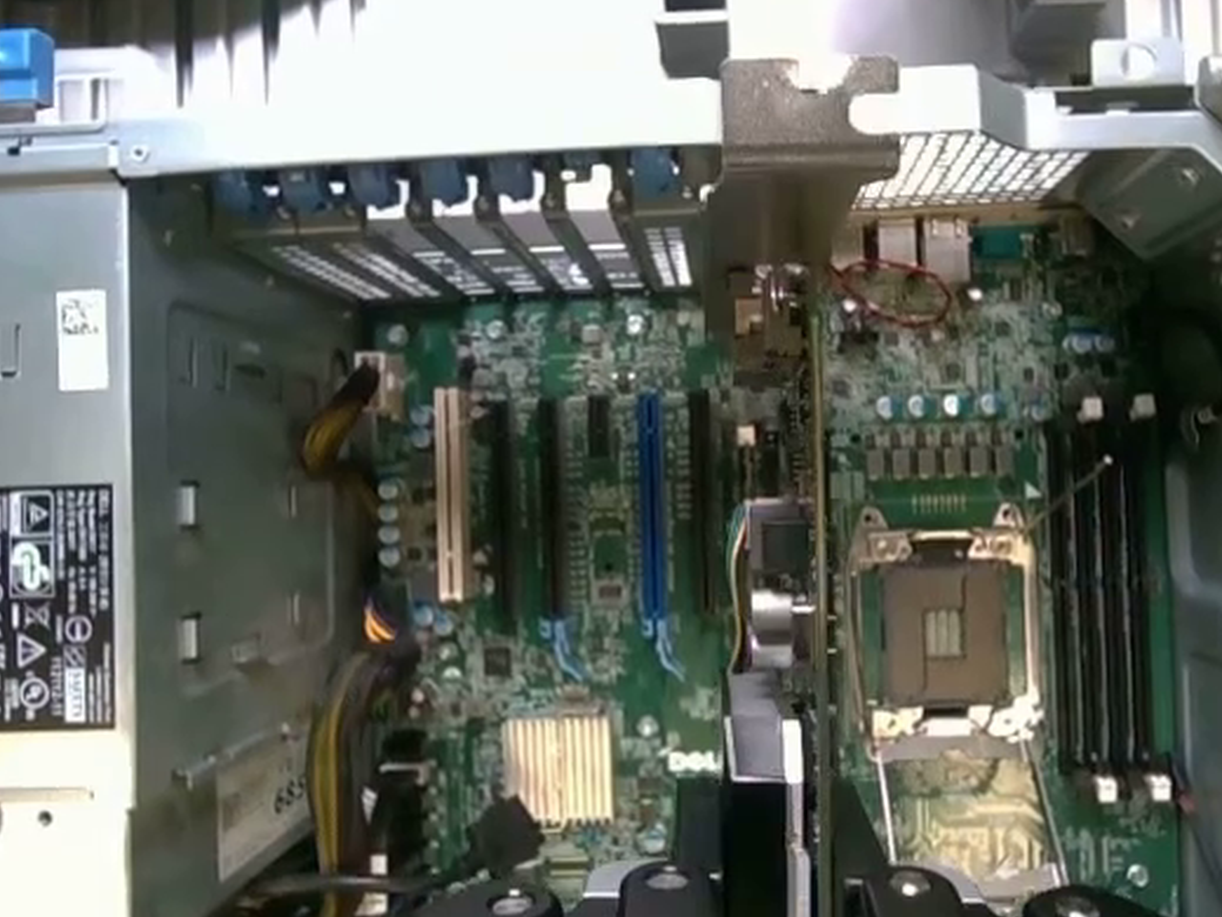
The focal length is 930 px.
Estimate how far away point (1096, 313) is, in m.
0.38
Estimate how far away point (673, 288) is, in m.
0.38
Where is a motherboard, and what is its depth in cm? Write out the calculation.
Location: (572, 452)
Opposite edges: (410, 600), (1163, 563)
Apparent span = sqrt((1163 - 410)^2 + (600 - 563)^2) = 754 px
Physical span: about 30.8 cm
Depth = focal length * physical span / apparent span = 930 * 30.8 / 754 = 38.0 cm
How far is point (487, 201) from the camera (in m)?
0.28
